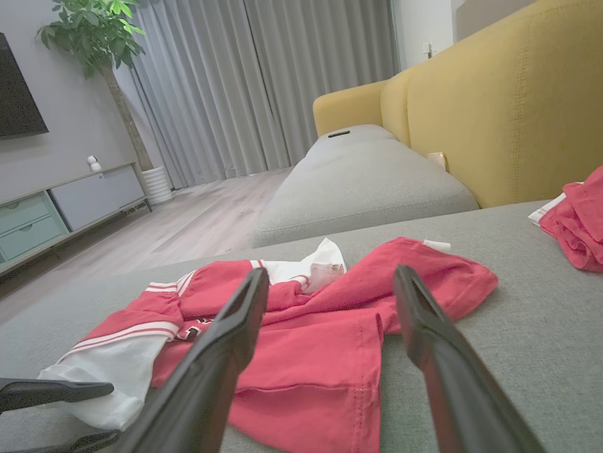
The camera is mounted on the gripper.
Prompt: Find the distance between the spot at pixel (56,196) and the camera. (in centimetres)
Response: 222.7 cm

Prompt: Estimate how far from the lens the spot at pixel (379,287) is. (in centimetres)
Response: 26.2 cm

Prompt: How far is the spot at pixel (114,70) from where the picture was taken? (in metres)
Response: 3.520 m

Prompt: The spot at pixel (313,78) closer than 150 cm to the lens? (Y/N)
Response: N

